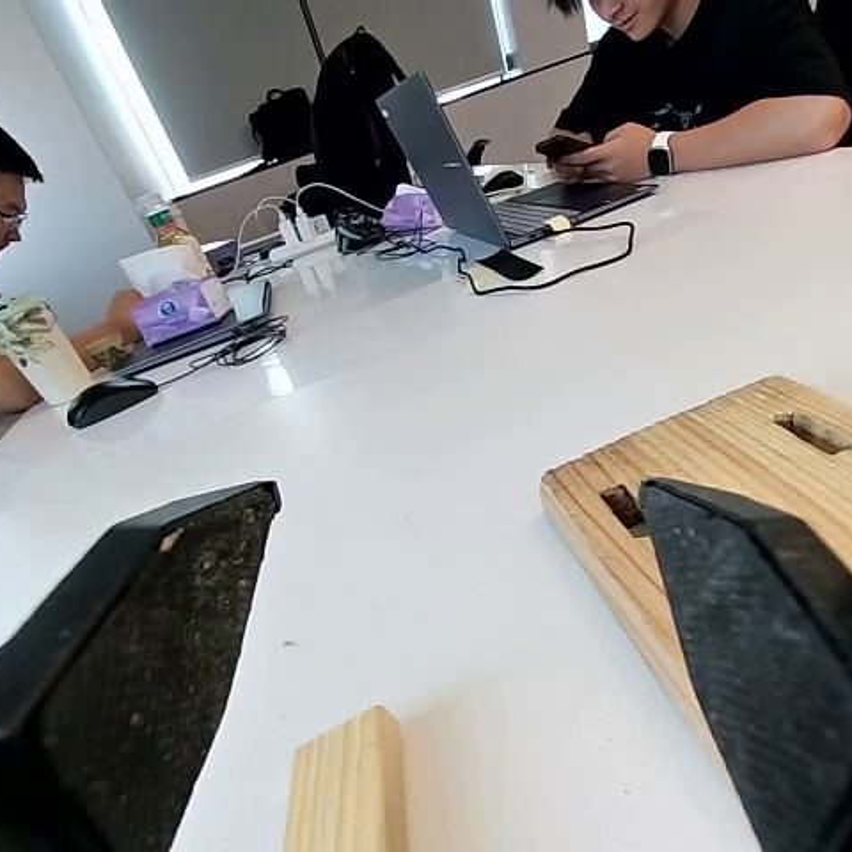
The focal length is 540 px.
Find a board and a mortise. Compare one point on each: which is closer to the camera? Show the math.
Board: pixel (347, 790), depth ≈ 17.3 cm
Mortise: pixel (804, 426), depth ≈ 23.2 cm
Depths: 17.3 < 23.2
Closer to the camera: board
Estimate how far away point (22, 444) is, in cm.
67.3
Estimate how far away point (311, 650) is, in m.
0.25
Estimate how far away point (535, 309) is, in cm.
54.3
